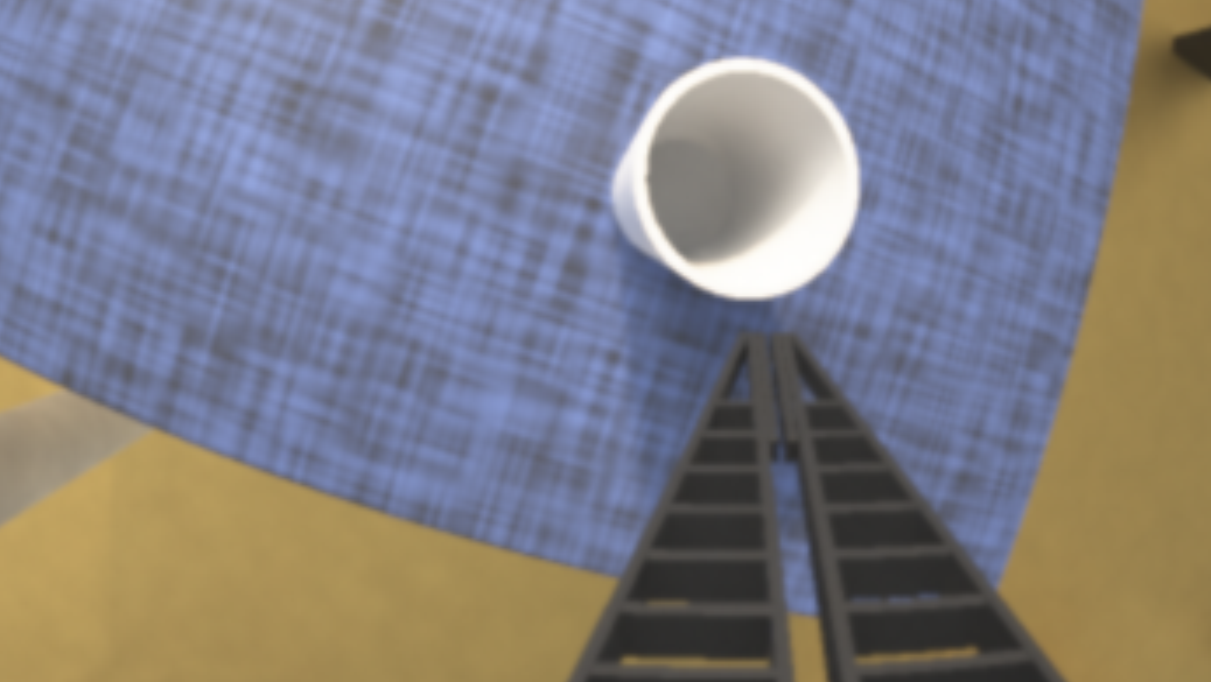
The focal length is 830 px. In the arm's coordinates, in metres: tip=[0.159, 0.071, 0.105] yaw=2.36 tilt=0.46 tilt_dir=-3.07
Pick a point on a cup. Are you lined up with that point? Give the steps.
Cup: at (740, 180)
Going straight down, the gripper lands at: (589, 295)
Error right in the image ~ 0.055 m
Error up in the image ~ 0.044 m
Image right, in the arm's axes = (cos(yaw), sin(yaw)) = (cos(2.36), sin(2.36)) = (-0.710, 0.704)
Image up, in the arm's axes = (-sin(yaw), cos(yaw)) = (-0.704, -0.710)
Move = error right * image right + error up * image up = 0.055 * (-0.710, 0.704) + 0.044 * (-0.704, -0.710) = (-0.070, 0.007) m
Goal = tip + move = (0.159, 0.071) + (-0.070, 0.007) = (0.089, 0.078) m
Distance to move = sqrt((-0.070)**2 + 0.007**2) = 0.070 m
Lined up (within 0.02 m)? 0.070 >= 0.02, so no
